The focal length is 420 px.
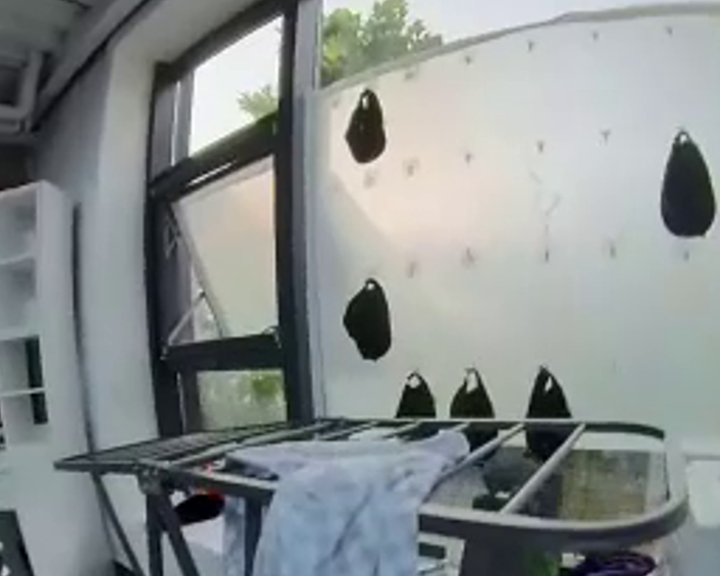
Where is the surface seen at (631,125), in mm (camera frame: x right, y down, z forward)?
(671, -470, 1002)

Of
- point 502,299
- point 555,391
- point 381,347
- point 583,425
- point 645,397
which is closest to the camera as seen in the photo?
point 583,425

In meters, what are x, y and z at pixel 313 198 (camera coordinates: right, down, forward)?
(-0.163, -0.316, 1.571)

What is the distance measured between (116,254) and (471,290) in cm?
159.3

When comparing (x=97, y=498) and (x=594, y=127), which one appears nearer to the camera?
(x=594, y=127)

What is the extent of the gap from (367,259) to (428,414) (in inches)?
21.29

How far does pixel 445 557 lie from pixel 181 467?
2.823 feet

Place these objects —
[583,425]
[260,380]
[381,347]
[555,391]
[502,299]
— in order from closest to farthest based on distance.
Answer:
[583,425] < [555,391] < [502,299] < [381,347] < [260,380]

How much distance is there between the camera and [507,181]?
118.3 centimetres

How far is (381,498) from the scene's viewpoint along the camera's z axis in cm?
31.8

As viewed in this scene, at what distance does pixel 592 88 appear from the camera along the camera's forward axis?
1.07 meters

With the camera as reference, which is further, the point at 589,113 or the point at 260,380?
the point at 260,380

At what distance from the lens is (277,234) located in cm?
154.2

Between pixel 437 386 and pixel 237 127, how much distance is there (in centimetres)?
136.6

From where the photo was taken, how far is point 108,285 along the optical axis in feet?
6.15

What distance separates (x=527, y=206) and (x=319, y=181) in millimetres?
745

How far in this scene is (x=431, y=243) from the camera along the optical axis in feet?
4.27

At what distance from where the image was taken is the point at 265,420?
1.74 metres

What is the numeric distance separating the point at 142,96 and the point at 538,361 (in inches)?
85.73

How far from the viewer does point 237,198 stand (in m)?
1.87

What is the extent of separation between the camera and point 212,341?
1763 mm

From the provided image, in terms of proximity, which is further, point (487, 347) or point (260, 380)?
point (260, 380)

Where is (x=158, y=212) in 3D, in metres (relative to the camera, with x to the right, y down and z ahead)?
(-0.942, -0.388, 2.054)
